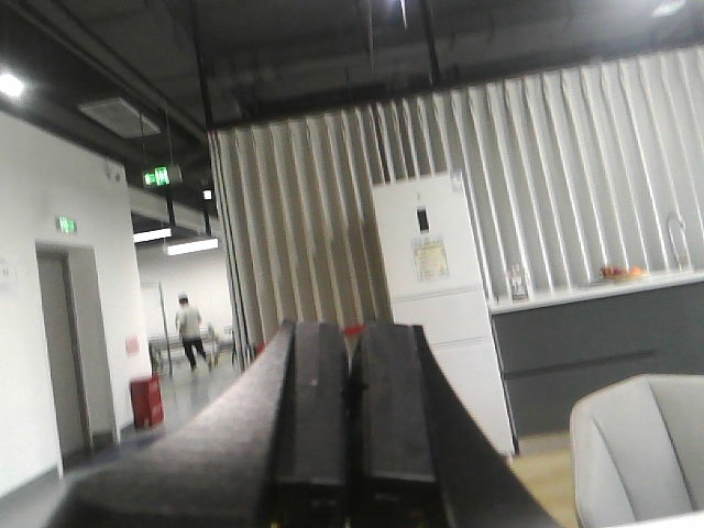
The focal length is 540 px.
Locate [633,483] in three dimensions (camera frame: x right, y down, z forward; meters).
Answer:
(0.544, 0.473, 1.055)

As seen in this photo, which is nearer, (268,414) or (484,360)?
(268,414)

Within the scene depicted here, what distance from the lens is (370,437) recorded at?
0.257ft

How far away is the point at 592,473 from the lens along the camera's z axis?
1.028 metres

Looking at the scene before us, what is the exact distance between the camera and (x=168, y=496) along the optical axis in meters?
0.063

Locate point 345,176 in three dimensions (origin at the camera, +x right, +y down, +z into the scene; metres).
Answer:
(-0.055, -0.491, 4.195)

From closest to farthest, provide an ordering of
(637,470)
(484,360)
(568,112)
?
(637,470)
(484,360)
(568,112)

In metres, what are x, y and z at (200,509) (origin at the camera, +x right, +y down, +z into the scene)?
(-0.017, 0.031, 0.062)

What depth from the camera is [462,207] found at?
3.376 meters

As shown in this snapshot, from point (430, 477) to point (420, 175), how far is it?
413.8cm

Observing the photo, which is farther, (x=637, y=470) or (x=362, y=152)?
(x=362, y=152)

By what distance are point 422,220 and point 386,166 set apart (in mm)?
923

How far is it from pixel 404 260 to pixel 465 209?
19.60 inches

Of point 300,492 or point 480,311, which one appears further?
point 480,311

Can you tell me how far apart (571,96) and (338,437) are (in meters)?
4.410

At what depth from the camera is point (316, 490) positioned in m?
0.071

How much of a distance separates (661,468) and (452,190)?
243.3 centimetres

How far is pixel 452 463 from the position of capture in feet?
0.243

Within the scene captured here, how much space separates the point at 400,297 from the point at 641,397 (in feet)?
7.461

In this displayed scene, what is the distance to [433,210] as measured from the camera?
3.384 meters

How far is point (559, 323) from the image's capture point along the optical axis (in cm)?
350.2

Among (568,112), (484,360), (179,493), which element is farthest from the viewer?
(568,112)

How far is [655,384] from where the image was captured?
1157mm
